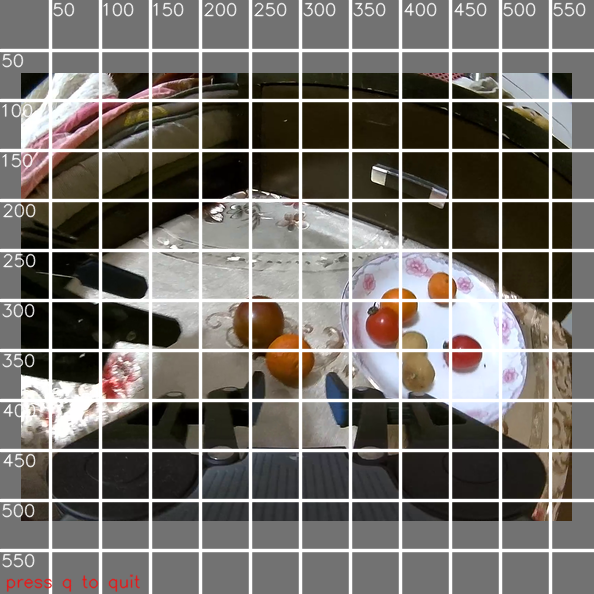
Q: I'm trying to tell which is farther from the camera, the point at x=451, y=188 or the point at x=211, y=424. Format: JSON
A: {"result": "point at x=451, y=188"}
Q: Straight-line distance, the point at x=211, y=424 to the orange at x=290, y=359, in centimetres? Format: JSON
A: {"result_cm": 10.2}
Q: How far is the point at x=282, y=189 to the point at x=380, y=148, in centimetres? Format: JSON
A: {"result_cm": 16.4}
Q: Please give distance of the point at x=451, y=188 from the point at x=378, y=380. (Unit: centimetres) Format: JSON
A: {"result_cm": 22.5}
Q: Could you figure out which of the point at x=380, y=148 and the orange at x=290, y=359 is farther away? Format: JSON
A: {"result": "point at x=380, y=148"}
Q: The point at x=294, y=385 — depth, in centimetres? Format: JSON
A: {"result_cm": 18.8}
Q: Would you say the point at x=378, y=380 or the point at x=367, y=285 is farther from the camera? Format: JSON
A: {"result": "point at x=367, y=285"}
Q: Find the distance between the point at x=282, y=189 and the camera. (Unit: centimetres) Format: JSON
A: {"result_cm": 35.2}
